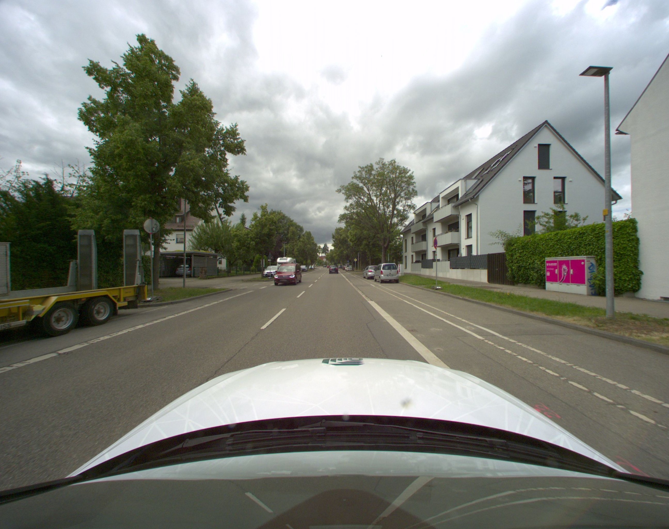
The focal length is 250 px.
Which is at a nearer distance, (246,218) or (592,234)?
(592,234)

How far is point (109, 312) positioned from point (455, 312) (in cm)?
1023

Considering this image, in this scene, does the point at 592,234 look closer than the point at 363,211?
Yes

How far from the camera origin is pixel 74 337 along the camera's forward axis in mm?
5707

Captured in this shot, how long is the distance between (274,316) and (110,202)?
995 cm

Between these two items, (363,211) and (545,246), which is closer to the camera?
(545,246)

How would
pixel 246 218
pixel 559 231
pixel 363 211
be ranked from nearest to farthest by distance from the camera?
1. pixel 559 231
2. pixel 363 211
3. pixel 246 218

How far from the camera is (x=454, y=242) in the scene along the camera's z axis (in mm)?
24466

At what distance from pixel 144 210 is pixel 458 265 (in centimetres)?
2285

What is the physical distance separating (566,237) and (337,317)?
11808 mm

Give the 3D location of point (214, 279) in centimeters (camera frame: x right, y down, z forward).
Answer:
(-1270, 165, 2547)

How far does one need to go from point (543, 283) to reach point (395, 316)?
34.0ft

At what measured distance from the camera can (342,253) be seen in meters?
78.3

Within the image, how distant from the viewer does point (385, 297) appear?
1188 centimetres

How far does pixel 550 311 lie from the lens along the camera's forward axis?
6.99 m

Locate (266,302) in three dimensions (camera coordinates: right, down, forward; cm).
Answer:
(-309, 167, 1062)

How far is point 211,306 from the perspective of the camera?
994 cm

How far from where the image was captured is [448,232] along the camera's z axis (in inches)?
1035

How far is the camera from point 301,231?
6308cm

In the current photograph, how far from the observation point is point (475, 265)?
19866mm

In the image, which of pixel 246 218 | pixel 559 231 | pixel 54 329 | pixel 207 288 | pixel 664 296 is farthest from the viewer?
pixel 246 218

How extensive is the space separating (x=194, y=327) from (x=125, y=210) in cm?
914

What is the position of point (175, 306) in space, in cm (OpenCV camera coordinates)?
(-658, 171, 1005)
